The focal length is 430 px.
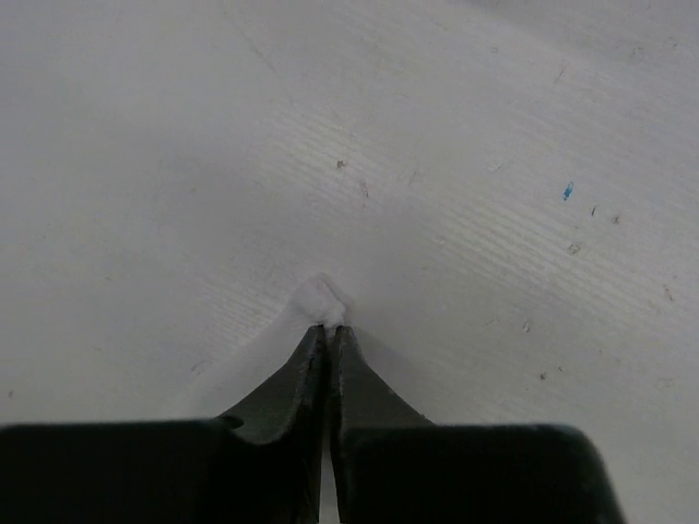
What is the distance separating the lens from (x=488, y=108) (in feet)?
0.470

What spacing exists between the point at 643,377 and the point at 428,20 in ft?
0.462

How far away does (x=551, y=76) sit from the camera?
14.1cm

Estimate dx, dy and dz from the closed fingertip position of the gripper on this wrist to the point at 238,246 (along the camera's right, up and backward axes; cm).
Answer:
(-3.4, 3.1, -0.5)

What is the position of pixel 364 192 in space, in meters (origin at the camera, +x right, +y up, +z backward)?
(0.003, 0.025, -0.148)

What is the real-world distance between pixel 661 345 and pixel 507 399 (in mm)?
54

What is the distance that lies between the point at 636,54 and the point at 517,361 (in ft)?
0.358

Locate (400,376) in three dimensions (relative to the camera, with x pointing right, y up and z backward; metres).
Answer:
(0.015, -0.039, -0.149)

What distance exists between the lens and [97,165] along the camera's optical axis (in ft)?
0.518

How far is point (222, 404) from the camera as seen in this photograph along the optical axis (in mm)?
156

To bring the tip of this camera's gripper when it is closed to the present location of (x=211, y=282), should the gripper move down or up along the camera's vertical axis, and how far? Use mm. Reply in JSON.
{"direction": "up", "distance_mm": 18}

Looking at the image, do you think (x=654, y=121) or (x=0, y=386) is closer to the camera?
(x=654, y=121)

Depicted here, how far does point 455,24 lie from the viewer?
5.64 inches

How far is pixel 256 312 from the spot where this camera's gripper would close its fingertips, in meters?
0.029

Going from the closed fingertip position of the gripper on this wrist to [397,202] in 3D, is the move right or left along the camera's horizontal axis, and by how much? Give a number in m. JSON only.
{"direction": "right", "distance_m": 0.022}

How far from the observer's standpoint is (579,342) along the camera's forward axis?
14.3cm

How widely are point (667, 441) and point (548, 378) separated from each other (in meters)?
0.044

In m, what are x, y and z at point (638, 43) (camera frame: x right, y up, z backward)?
(0.092, 0.073, -0.138)

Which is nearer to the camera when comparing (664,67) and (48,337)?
(664,67)

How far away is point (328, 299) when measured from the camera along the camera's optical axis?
15.0cm

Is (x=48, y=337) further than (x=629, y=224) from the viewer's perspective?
Yes

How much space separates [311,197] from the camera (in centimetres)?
15.0

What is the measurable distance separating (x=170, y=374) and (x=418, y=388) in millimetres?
91

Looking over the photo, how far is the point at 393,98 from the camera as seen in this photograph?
14.6 cm
